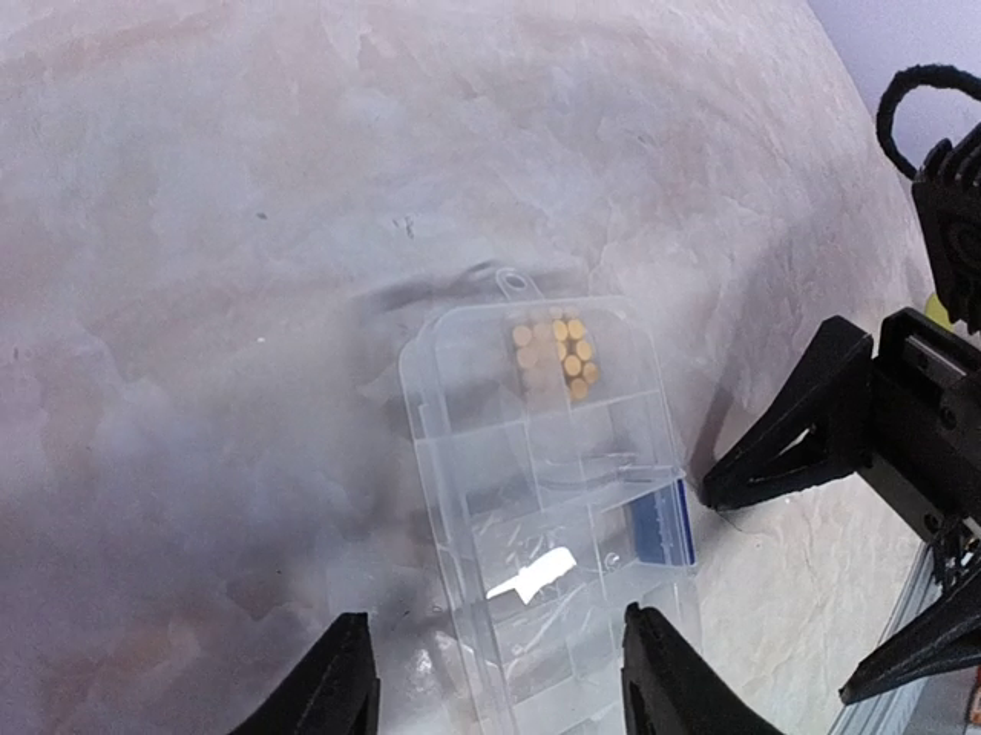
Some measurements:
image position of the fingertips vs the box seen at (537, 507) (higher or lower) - Lower
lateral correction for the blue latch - Right: 4.8 centimetres
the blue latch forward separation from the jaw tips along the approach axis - 4.9 centimetres
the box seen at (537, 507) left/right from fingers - Right: 1.1 centimetres
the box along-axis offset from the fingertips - 4.6 centimetres
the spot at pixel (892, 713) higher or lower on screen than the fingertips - Lower
